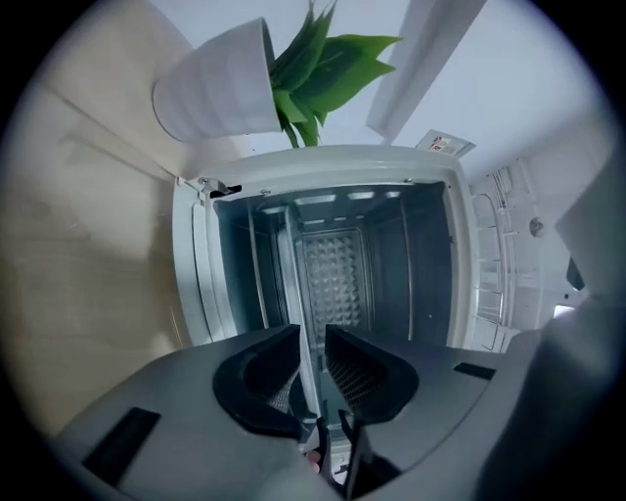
<question>What is the distance between point column 239, row 169 and point column 285, row 139, measured point to point?
A) 40 in
B) 23 in
C) 13 in</question>
<answer>A</answer>
<question>What is the distance between point column 355, row 179 and point column 203, row 334, measured point to point?
A) 3 in
B) 2 in
C) 6 in</question>
<answer>C</answer>
<question>What is the distance between point column 344, row 260 and point column 280, row 184, measured point to point?
A) 17 in
B) 11 in</question>
<answer>B</answer>
<question>Estimate how far from the lens point column 239, row 169 is. A rough figure will do.</question>
<answer>4 in</answer>
